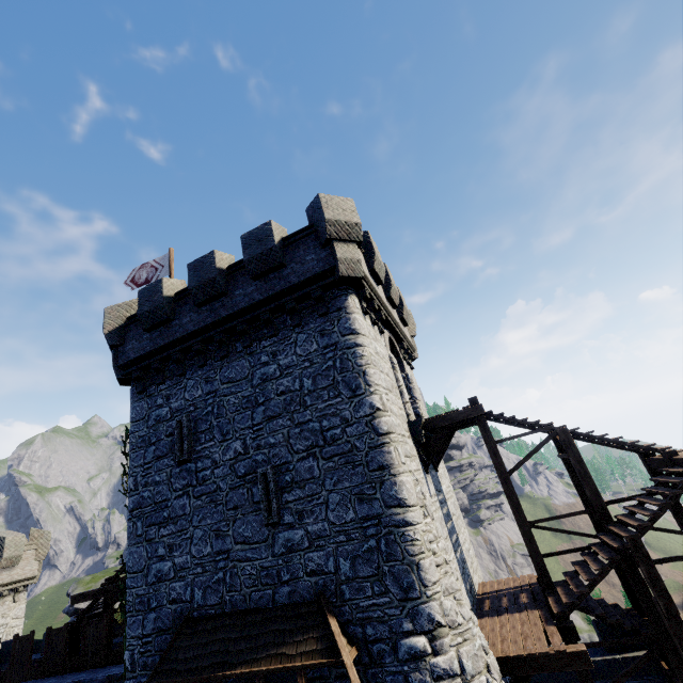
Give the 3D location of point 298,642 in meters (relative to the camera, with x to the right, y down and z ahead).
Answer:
(-1.02, 7.15, 8.09)

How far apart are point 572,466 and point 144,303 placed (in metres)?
17.1

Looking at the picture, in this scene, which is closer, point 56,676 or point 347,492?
point 347,492

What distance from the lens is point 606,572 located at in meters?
8.82

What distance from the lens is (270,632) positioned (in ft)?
28.0

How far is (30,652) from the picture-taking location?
14.4 m

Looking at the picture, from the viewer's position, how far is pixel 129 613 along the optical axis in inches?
415

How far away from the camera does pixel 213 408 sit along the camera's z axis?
11750 mm

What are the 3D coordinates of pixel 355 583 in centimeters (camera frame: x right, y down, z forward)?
(35, 596, 841)

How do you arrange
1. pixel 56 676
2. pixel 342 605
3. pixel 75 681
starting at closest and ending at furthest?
pixel 342 605
pixel 75 681
pixel 56 676

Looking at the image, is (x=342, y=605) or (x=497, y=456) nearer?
(x=342, y=605)

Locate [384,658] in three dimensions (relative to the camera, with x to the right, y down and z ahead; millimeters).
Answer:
(973, 7151, 7691)

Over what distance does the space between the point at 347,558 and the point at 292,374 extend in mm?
5306

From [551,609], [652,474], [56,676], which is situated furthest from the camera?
[56,676]

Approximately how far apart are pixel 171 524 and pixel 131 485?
240cm

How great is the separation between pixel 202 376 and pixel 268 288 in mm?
4031

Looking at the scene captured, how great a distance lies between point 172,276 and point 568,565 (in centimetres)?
10302

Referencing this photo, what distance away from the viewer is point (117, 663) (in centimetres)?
1321

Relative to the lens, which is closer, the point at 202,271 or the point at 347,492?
the point at 347,492

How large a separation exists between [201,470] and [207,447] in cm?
72

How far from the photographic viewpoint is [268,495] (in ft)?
32.7

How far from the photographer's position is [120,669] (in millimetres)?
12516

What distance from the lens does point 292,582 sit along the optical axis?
8.98 meters
